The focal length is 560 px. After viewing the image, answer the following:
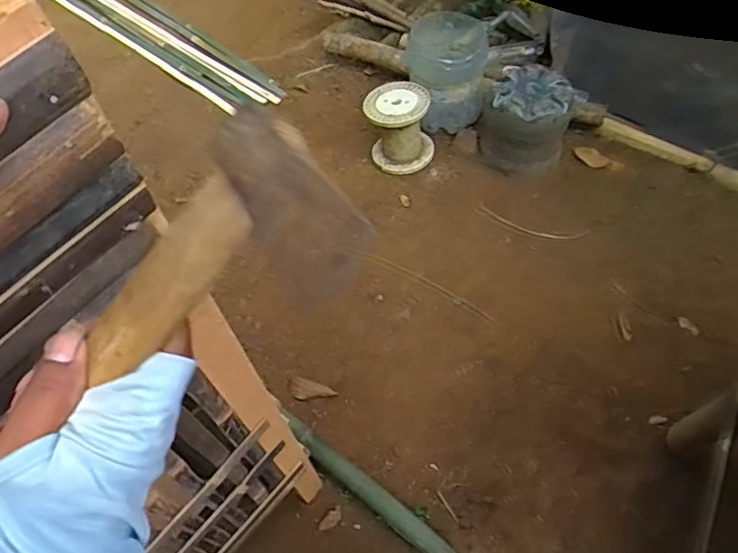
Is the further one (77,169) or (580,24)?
(580,24)

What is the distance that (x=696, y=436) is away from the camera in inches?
48.09

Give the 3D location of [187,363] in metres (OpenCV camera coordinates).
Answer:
(-0.088, 0.042, 0.268)

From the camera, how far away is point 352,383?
134.4 centimetres

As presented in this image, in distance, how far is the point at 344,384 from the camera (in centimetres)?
134.7

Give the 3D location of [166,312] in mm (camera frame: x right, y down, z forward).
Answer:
(-90, 16, 248)

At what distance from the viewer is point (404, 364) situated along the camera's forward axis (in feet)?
4.54

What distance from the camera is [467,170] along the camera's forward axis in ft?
6.19

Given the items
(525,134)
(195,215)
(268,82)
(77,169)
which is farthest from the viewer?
(268,82)

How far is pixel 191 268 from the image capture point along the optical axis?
242 millimetres

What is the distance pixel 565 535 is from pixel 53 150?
1175mm

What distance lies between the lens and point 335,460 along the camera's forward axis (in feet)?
3.83

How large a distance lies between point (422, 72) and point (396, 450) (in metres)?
1.24

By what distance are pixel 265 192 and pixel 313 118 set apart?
1.95m

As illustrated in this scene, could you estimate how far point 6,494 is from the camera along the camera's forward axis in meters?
0.24

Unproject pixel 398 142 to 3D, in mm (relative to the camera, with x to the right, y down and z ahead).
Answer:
(97, -439, 1824)

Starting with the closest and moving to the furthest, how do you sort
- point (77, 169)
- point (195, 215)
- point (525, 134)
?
point (195, 215), point (77, 169), point (525, 134)

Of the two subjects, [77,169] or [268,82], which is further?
[268,82]

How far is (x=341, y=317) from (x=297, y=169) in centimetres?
127.4

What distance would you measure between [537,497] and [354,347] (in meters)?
0.54

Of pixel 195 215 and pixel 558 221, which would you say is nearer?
pixel 195 215

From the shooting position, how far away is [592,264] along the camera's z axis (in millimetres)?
1674

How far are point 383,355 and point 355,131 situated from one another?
96.1cm
